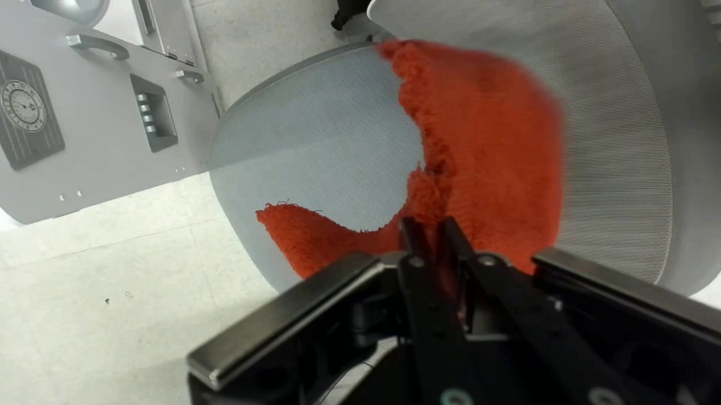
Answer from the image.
Estimate the real-world distance between the spot at pixel <184, 217> and the grey toy-kitchen-like panel seen at <112, 140>. (in centimeters)
Answer 'can't see it' if you can't see it.
roughly 69.8 cm
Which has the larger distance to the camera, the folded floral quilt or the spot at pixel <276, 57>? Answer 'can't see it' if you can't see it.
can't see it
